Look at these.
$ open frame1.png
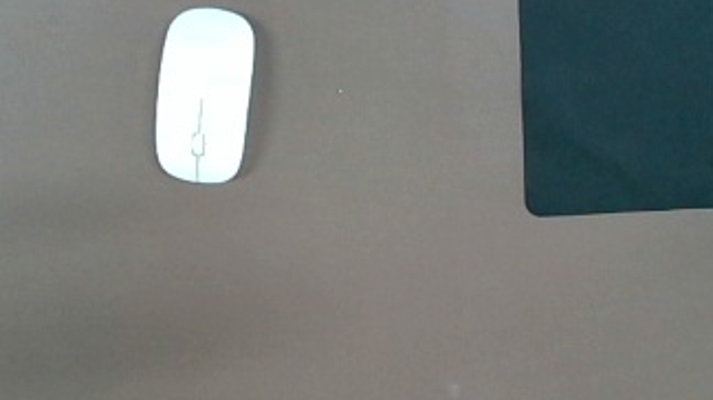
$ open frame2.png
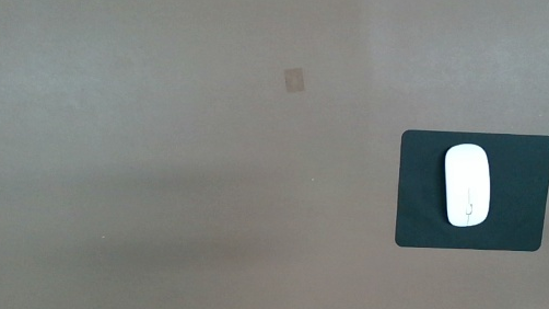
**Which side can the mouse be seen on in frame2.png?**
right

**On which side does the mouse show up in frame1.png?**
left

